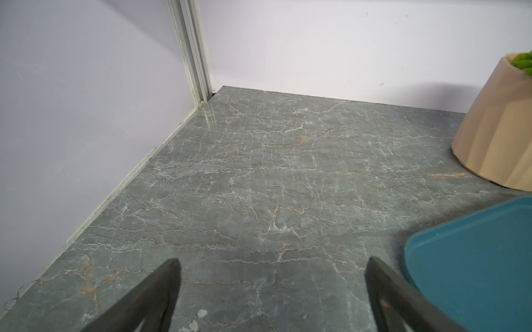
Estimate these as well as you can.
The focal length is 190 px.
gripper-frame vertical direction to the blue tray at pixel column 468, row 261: down
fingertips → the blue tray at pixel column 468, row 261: 21.0 centimeters
